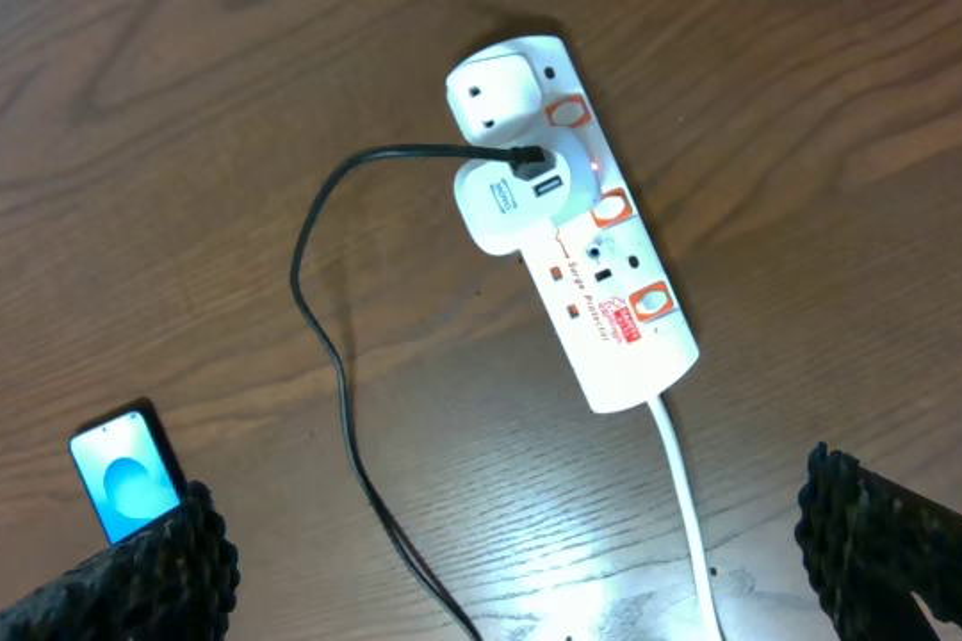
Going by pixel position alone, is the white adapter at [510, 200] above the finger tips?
yes
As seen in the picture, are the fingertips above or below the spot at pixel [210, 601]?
above
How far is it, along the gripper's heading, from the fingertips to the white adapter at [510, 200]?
20.7 centimeters
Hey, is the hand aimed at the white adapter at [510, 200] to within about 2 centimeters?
yes
